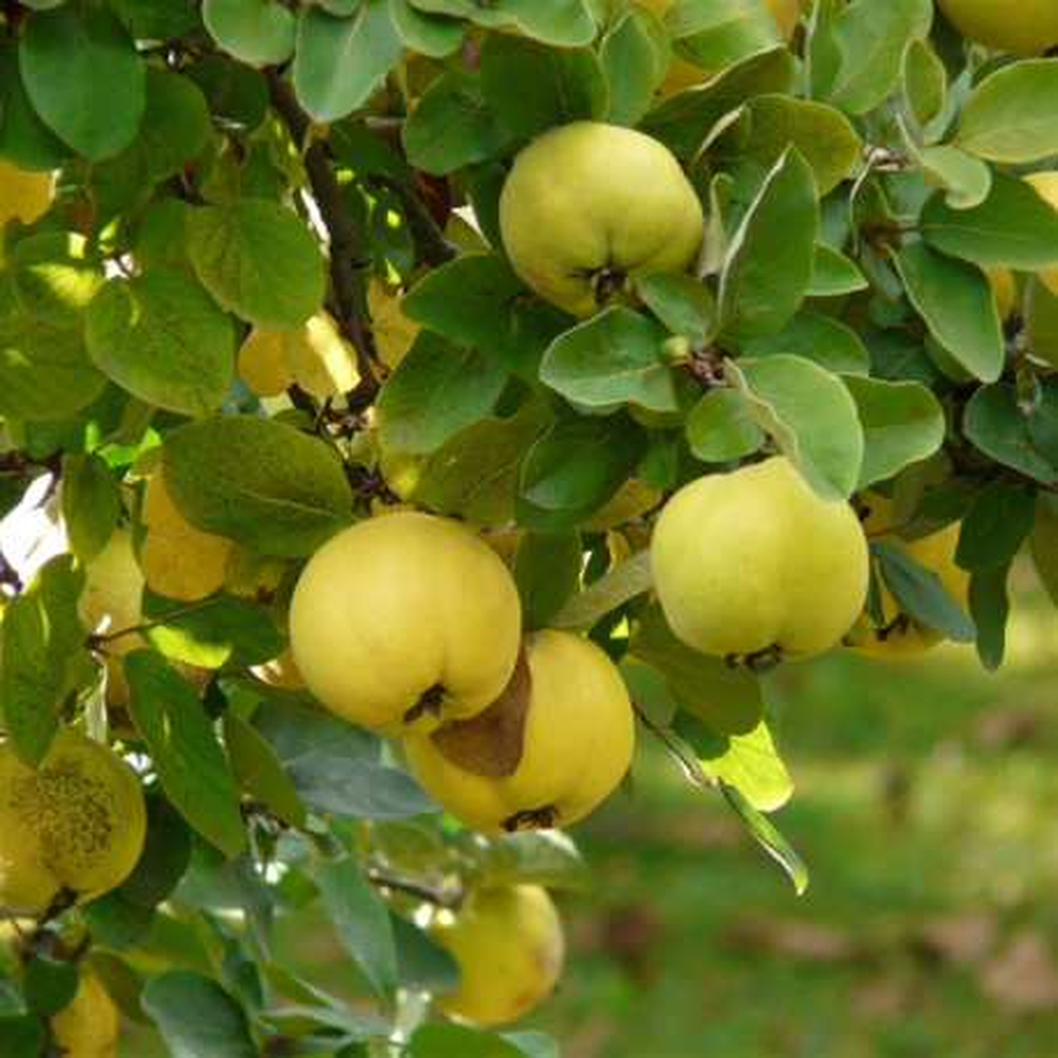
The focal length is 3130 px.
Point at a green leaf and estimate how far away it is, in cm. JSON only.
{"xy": [183, 749], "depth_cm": 112.7}
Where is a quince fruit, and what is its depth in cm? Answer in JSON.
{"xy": [405, 622], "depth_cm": 101.1}
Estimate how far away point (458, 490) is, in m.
1.061
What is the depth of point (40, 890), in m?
1.166
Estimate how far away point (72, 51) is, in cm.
100.5
